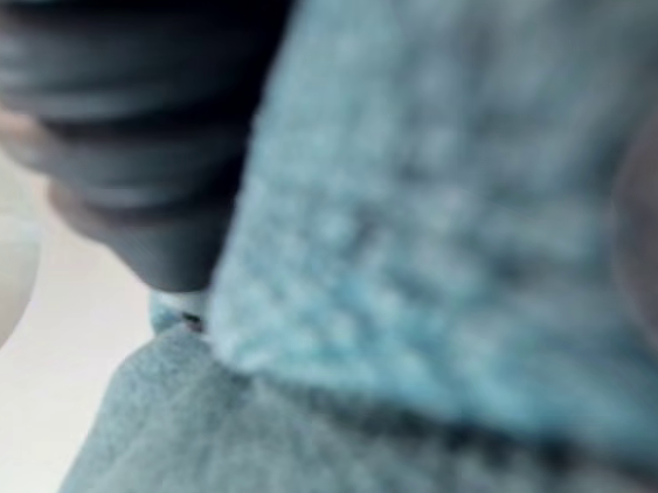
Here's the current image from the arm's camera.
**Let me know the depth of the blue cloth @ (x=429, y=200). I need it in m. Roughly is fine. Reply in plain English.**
From the viewpoint of this photo, the blue cloth @ (x=429, y=200) is 0.04 m away.

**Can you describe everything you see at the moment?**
The view is a blurry close-up filled mostly by blue-grey, fabric-like material, with one piece in front and more beneath it. A dark, ridged object is at the upper left, and a pale surface shows at the lower left.

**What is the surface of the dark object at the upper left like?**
It has a series of rounded ridges running across it.

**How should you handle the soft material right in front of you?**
Pinch it gently and lift slowly so it doesn't snag or drag anything along with it.

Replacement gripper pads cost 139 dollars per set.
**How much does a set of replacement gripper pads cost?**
A set of replacement gripper pads costs 139 dollars.

